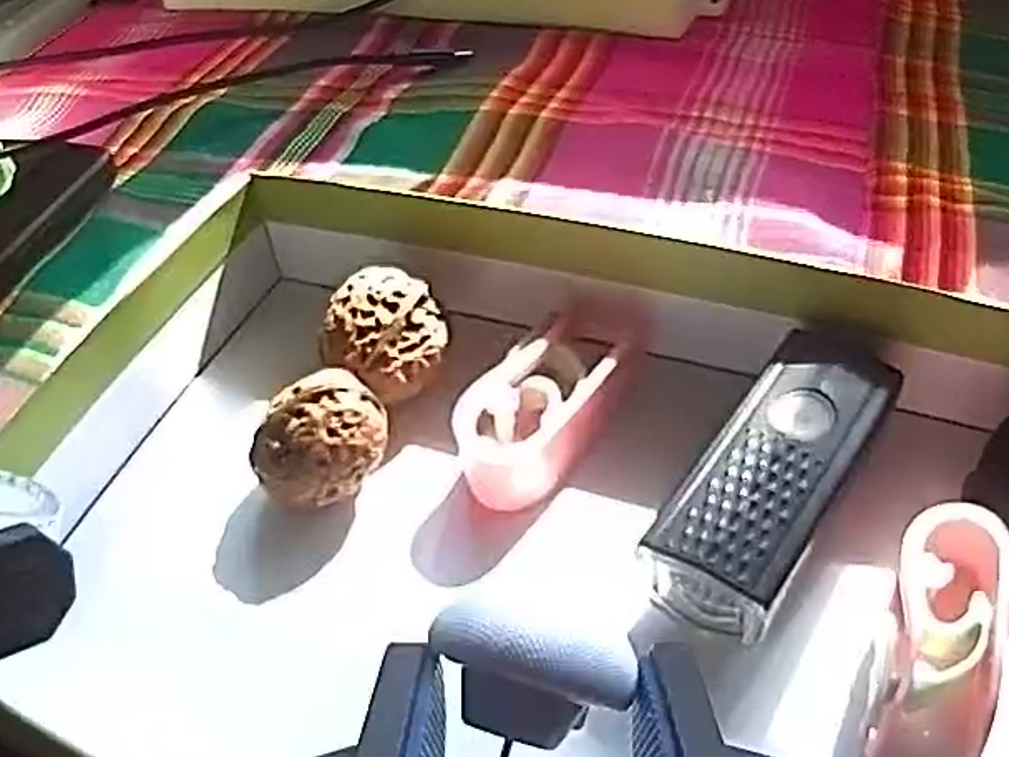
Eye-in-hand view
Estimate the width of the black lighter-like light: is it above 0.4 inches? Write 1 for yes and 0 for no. 1
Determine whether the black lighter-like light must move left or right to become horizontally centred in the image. Left
